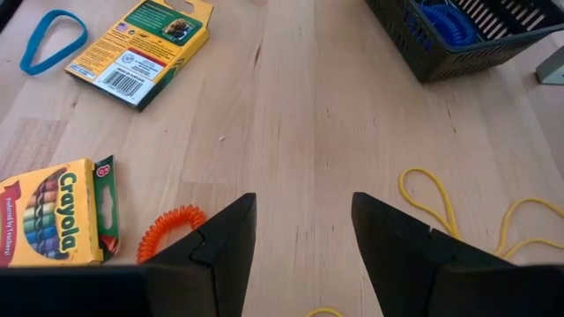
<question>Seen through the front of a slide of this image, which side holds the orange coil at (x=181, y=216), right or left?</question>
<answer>Left.</answer>
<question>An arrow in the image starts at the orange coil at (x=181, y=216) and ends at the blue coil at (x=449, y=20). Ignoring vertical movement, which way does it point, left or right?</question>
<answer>Right.</answer>
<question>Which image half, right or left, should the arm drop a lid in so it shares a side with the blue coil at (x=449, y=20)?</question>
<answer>Right.</answer>
